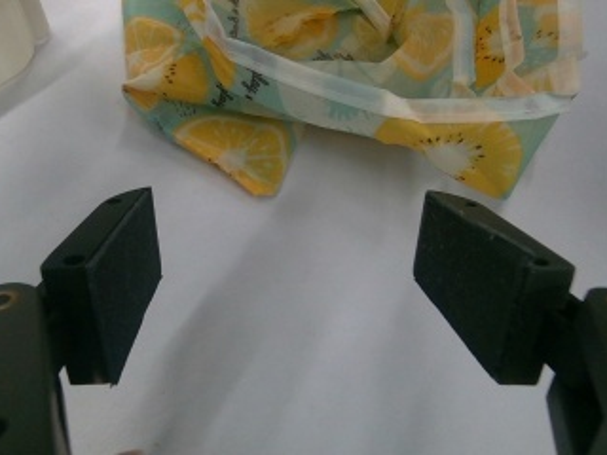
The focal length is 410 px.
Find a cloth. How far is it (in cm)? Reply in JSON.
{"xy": [439, 76], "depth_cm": 15.6}
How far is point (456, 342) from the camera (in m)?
0.15
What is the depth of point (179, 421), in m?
0.13
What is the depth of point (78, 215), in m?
0.16
